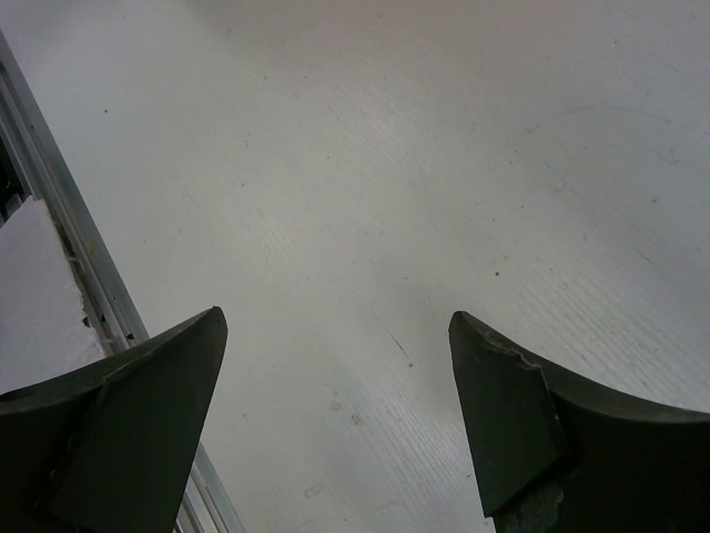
Prompt: Okay, how far behind point (60, 403) does point (325, 32) sit (centimeters)?
Response: 25.9 centimetres

Prompt: Is point (68, 57) nearer the camera than point (325, 200), or is it the reverse?
Response: Point (325, 200)

Prompt: I want to know how far the metal rail located at (78, 267) is from the camera. Report lengths in centimeters.
Response: 39.6 centimetres

Prompt: 30 centimetres — is point (33, 36) closer than that to the camera? True or false?
Response: False

